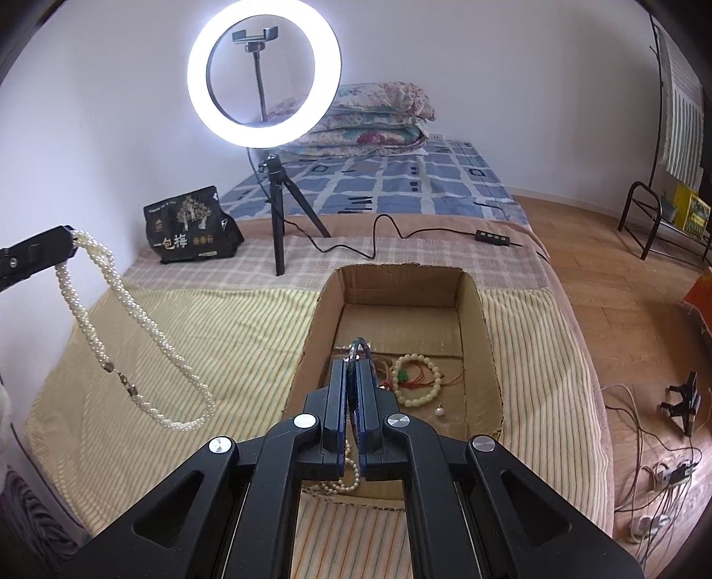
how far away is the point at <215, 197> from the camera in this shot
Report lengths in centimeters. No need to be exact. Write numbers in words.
forty-six centimetres
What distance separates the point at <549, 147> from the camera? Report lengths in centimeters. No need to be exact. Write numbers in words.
one hundred twelve centimetres
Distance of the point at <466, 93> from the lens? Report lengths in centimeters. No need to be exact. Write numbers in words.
one hundred nine centimetres
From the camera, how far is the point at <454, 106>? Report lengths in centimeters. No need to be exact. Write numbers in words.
one hundred sixteen centimetres
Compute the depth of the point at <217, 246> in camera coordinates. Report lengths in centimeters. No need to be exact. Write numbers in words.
fifty-one centimetres
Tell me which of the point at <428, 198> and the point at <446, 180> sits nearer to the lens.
the point at <428, 198>
